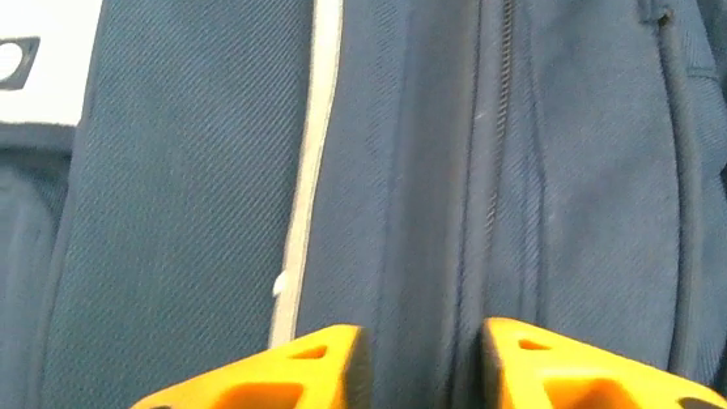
Question: How far apart are the fingertips and the backpack located at (198, 175)?
Answer: 8.1 cm.

